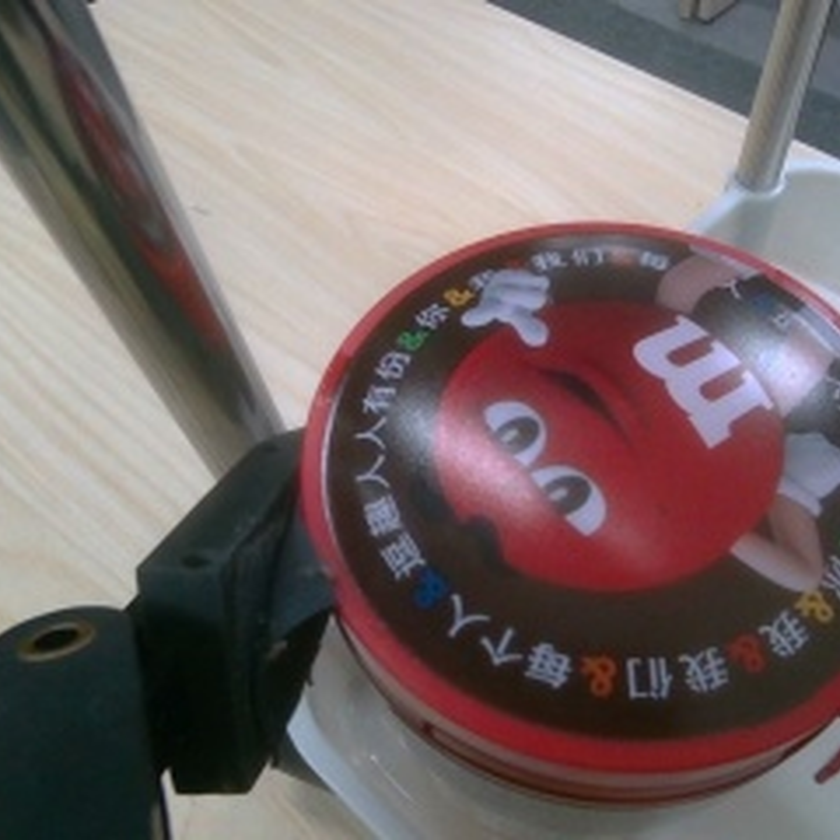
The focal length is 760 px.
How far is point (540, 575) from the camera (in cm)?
7.3
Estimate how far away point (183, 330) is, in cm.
8.4
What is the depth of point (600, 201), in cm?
31.3
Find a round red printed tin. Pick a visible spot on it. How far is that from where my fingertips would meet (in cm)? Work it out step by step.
Where the fingertips would meet: pixel (583, 463), depth ≈ 11.2 cm
Round red printed tin: pixel (621, 484), depth ≈ 7.8 cm
Forward = object depth - fingertip depth = 7.8 - 11.2 = -3.4 cm
Right of the fingertips ≈ 0.1 cm
Down from the fingertips ≈ 0.0 cm
Straight-line distance = √(forward² + right² + down²) = √((-3.4)² + 0.1² + 0.0²) = 3.4 cm
